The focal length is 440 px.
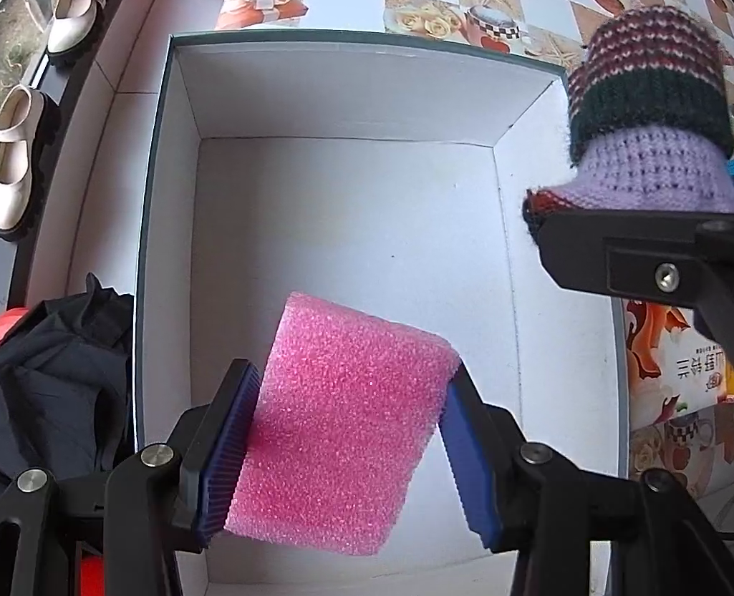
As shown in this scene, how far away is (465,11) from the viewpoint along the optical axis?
310 millimetres

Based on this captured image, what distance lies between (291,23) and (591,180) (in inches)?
10.83

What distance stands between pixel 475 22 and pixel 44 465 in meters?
0.58

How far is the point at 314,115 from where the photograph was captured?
238 mm

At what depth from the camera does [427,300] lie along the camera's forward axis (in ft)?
0.86

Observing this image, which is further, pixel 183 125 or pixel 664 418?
pixel 664 418

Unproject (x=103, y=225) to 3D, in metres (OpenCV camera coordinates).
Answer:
(-0.523, -0.135, 0.754)

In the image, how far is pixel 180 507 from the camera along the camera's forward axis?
2.65 inches

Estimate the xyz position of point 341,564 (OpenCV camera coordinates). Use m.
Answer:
(-0.013, 0.161, 0.229)

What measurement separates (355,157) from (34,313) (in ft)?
1.33

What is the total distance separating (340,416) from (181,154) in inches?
6.32

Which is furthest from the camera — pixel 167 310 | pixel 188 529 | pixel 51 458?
pixel 51 458

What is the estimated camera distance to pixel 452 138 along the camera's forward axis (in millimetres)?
277

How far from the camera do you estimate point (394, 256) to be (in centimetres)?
26.3

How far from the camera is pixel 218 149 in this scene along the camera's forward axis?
251mm

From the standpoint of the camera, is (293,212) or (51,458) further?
(51,458)

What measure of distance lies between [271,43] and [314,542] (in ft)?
0.64

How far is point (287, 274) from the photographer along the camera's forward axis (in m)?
0.25

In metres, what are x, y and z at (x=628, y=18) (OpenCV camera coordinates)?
(0.067, -0.068, 0.079)

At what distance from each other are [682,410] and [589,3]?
1.328ft

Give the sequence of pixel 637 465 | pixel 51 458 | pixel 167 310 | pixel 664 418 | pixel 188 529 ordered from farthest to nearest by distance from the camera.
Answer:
pixel 51 458
pixel 637 465
pixel 664 418
pixel 167 310
pixel 188 529

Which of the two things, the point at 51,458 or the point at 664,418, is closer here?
the point at 664,418

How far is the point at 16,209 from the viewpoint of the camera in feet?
1.66
